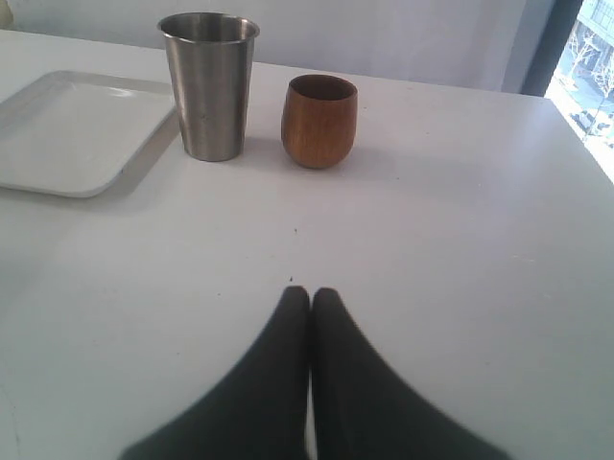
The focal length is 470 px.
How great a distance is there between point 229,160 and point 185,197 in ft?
0.264

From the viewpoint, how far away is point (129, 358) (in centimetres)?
29.1

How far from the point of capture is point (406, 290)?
1.176 ft

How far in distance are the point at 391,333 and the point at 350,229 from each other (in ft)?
0.379

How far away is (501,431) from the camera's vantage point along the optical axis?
0.272m

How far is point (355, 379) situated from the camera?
7.6 centimetres

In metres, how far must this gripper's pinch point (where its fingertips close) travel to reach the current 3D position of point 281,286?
0.234

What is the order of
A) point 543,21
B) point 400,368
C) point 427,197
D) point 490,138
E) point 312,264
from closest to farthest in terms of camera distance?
point 400,368
point 312,264
point 427,197
point 490,138
point 543,21

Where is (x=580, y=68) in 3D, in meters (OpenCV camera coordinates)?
(1.157, -0.593, 2.007)

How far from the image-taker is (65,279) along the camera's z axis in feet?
1.119

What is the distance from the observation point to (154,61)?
0.713 metres

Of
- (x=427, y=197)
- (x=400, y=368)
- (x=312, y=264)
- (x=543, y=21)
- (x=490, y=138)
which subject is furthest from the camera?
(x=543, y=21)

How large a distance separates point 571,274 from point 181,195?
13.41 inches

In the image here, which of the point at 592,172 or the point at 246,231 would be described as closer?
the point at 246,231

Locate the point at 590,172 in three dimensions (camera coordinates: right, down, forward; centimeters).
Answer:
(32.1, -4.2, 53.8)

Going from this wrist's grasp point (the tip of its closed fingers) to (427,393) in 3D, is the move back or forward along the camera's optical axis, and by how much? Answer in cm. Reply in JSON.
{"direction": "forward", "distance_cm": 16.8}

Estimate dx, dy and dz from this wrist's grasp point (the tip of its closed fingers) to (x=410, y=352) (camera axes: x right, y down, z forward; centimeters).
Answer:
(6.7, 6.0, 19.2)

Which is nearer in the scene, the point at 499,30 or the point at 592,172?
the point at 592,172

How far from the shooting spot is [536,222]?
44.6 cm

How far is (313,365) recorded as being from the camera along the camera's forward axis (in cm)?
9.8

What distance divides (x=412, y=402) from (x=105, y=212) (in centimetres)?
38.7

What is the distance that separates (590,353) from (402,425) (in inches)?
12.77

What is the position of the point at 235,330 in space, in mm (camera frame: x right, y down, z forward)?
(-47, 80, 315)

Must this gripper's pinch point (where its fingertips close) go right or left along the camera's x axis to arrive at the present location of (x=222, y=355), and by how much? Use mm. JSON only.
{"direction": "left", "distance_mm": 54}

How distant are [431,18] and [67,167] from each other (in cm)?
53.5

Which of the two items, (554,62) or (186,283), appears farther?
(554,62)

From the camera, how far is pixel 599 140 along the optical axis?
1878 millimetres
